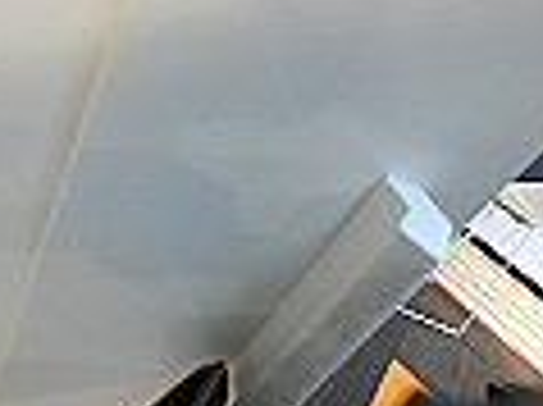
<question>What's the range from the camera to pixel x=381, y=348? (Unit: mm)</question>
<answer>Approximately 1879 mm.</answer>
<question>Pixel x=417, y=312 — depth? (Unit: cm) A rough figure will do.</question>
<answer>Approximately 230 cm.</answer>
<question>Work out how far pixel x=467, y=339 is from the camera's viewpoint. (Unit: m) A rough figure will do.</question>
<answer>Approximately 2.33 m.</answer>
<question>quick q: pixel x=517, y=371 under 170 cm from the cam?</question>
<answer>No.</answer>
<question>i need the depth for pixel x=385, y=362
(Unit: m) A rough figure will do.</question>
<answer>Approximately 1.82 m.</answer>
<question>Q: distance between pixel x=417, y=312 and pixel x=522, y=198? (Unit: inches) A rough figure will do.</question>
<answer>Approximately 32 in.</answer>
